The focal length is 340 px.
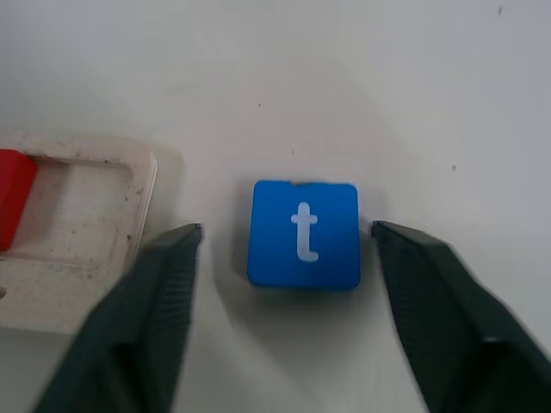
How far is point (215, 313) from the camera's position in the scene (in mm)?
101

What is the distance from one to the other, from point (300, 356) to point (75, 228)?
79 millimetres

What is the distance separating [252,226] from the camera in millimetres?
98

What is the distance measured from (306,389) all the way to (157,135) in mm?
94

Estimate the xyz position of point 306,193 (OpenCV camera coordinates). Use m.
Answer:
(0.011, -0.004, 0.103)

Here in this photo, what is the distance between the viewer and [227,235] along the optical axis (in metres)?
0.109

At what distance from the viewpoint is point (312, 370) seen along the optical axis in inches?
3.77

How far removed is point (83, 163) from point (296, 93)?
3.07 inches

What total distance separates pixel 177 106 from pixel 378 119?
2.88 inches

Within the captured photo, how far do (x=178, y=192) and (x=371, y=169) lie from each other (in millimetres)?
65

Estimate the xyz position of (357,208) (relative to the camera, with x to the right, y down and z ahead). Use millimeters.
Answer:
(26, 1, 102)

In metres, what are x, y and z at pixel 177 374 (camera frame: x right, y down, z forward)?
(-0.020, 0.037, 0.075)

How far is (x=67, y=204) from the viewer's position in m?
0.108

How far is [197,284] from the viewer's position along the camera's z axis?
0.340 ft

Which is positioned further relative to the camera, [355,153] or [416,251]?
[355,153]

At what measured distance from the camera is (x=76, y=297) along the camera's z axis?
0.093 metres

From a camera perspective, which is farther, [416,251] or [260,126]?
[260,126]

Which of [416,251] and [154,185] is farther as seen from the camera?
[154,185]

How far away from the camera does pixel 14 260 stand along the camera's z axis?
97mm

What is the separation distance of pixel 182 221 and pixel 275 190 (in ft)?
0.104

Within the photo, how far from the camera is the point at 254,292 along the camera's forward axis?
10.5 cm
